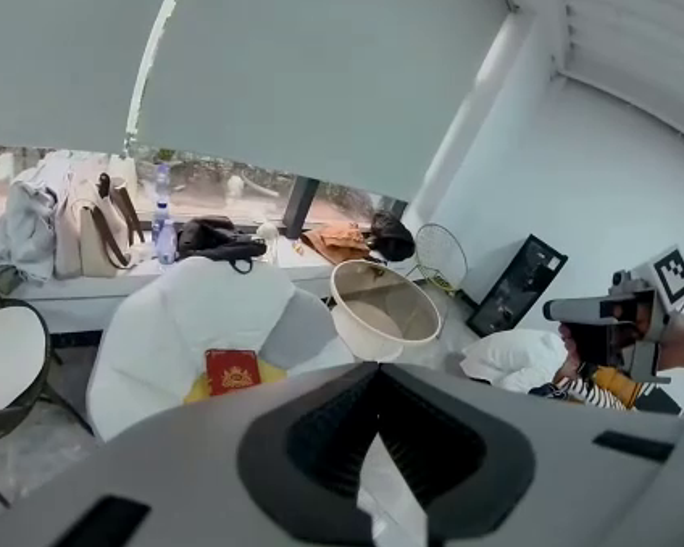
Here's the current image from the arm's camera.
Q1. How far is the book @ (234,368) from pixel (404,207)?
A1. 1.63 m.

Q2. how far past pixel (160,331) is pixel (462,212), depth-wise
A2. 1.39 m.

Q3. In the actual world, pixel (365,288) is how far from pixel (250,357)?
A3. 0.88 m.

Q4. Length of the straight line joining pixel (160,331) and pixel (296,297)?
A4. 0.50 m.

